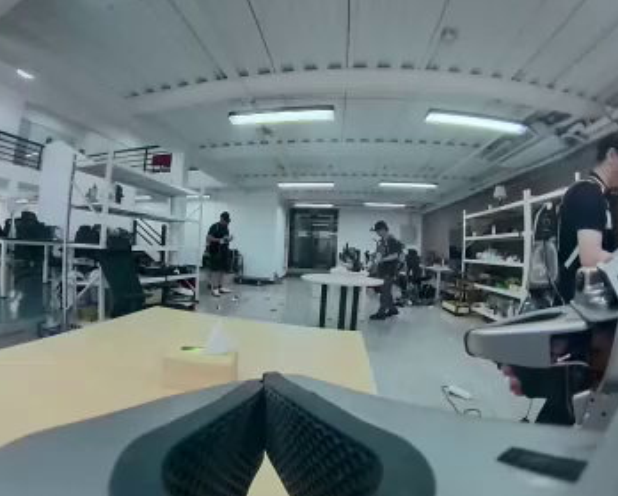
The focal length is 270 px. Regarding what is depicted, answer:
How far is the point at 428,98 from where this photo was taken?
8.411 ft

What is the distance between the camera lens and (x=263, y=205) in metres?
5.470

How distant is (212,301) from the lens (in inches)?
168.76

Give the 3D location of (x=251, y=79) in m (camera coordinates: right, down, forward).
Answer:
(-0.528, -1.715, 2.414)

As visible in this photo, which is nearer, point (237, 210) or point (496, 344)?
point (496, 344)

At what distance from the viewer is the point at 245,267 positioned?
558.0cm

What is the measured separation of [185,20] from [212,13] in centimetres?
22.6

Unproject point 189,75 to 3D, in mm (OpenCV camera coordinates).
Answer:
(-1157, -1787, 2288)

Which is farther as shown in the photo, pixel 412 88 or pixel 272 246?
pixel 272 246

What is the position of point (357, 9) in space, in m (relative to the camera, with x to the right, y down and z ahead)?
(0.432, -1.751, 1.640)

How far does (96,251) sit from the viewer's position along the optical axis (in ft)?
5.657

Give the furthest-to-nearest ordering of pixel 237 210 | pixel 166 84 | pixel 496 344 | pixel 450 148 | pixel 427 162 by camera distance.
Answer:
pixel 237 210 > pixel 427 162 > pixel 450 148 > pixel 166 84 > pixel 496 344

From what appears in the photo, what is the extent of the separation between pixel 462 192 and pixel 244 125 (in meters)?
4.583

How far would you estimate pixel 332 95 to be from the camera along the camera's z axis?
2.670 metres

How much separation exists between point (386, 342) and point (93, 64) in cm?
437.2

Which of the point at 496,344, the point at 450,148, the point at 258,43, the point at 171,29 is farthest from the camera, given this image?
the point at 450,148

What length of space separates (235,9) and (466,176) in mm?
5356

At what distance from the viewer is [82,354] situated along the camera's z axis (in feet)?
1.767

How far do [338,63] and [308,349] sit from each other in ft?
8.305

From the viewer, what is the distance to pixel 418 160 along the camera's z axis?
4.707 meters

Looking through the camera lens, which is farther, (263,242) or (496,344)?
(263,242)

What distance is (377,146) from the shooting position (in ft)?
13.628

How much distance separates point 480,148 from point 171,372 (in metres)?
4.871
